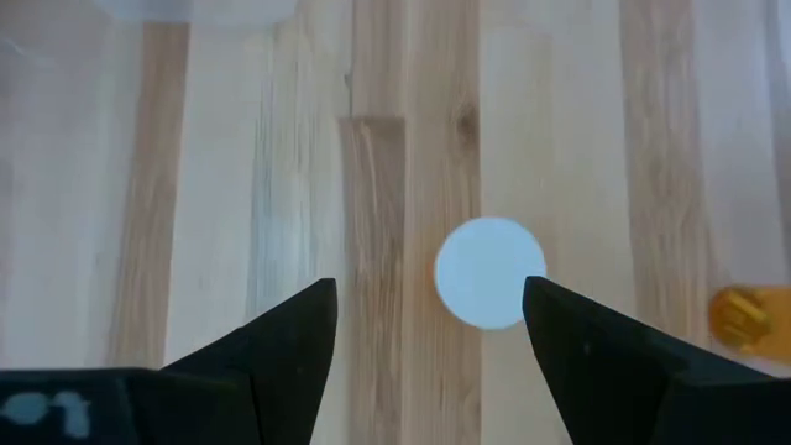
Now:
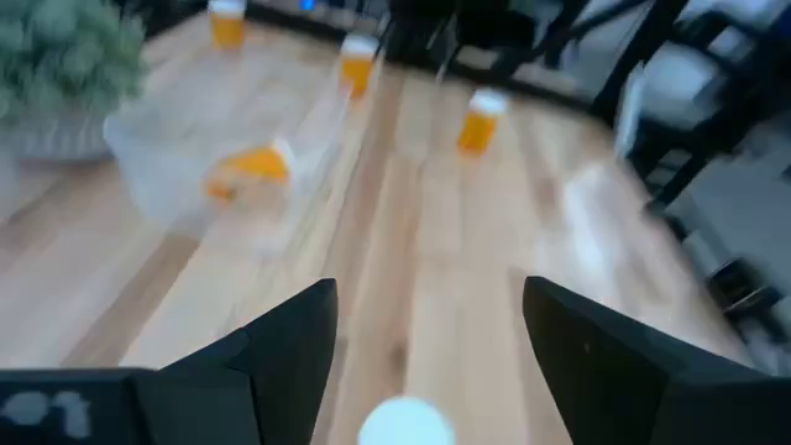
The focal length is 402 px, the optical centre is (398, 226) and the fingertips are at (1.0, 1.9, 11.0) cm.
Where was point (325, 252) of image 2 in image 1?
[350, 6]
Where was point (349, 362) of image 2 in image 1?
[409, 147]
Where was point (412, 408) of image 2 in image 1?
[495, 226]
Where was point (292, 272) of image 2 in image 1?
[315, 37]
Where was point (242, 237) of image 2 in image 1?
[235, 8]
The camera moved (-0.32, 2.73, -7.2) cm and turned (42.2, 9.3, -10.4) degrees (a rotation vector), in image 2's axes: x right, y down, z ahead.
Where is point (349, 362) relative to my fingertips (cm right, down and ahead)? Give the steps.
In image 1: (409, 147)
Lens distortion: small
With the camera's turn undone = (409, 147) rotated by (-42.2, -9.3, 10.4) degrees = (323, 465)
Parallax in y = 465 - 362 = 103 px
Pixels from centre = 465 - 226 = 239 px
Depth = (focal length * move down - pixels from centre * move ahead) / parallax = (402 * 2.73 - 239 * (-7.2)) / 103 = (1097.46 - (-1720.8)) / 103 = 2818.26 / 103 = 27.4 cm
Right of the camera = (x - centre x) * depth / focal length = (349 - 398) * 27.4 / 402 = -3.3 cm
Down from the camera = (y - centre y) * depth / focal length = (362 - 226) * 27.4 / 402 = 9.3 cm
Offset = (right, down, depth) - fingertips = (-3.3, 9.3, 27.4) - (1.0, 1.9, 11.0) = (-4.3, 7.4, 16.4) cm
Between the fingers? no
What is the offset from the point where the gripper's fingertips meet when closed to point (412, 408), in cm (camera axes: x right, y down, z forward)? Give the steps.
In image 1: (495, 226)
Lens distortion: small
With the camera's turn undone = (495, 226) rotated by (-42.2, -9.3, 10.4) degrees = (411, 604)
Parallax in y = 604 - 408 = 196 px
Pixels from centre = 604 - 226 = 378 px
Depth = (focal length * move down - pixels from centre * move ahead) / parallax = (402 * 2.73 - 378 * (-7.2)) / 196 = (1097.46 - (-2721.6)) / 196 = 3819.06 / 196 = 19.5 cm
Right of the camera = (x - centre x) * depth / focal length = (412 - 398) * 19.5 / 402 = 0.7 cm
Down from the camera = (y - centre y) * depth / focal length = (408 - 226) * 19.5 / 402 = 8.8 cm
Offset = (right, down, depth) - fingertips = (0.7, 8.8, 19.5) - (1.0, 1.9, 11.0) = (-0.3, 6.9, 8.5) cm
Between the fingers? no
